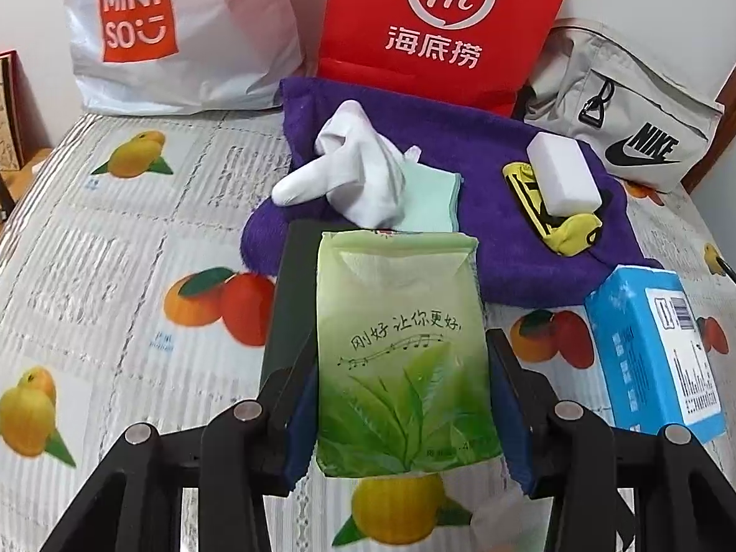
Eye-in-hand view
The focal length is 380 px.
The depth of the green tissue pack at (400, 332) is 103 millimeters.
The breadth of the green tissue pack at (400, 332) is about 47 millimeters.
Relative to the camera, the purple towel at (473, 144) sits at a depth of 405 millimeters.
